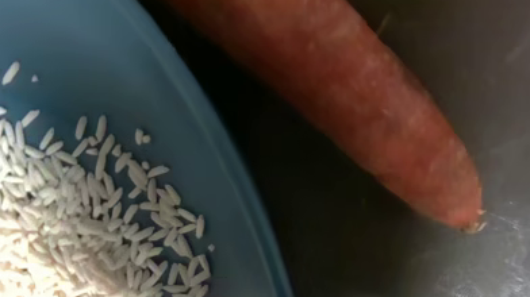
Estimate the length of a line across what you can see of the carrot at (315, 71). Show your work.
True span ~ 1.9 cm
Edges: (291, 101), (360, 17)
Span in the image = sqrt((360 - 291)**2 + (101 - 17)**2) = 109 px
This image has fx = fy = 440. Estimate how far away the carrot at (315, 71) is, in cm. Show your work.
Distance from the camera = focal length * true span / span in the image = 440 * 1.9 / 109 = 7.7 cm
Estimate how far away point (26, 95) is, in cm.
11.4
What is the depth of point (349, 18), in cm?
7.7
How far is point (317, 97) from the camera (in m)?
0.08
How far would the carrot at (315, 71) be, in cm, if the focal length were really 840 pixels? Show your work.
Distance from the camera = focal length * true span / span in the image = 840 * 1.9 / 109 = 14.6 cm
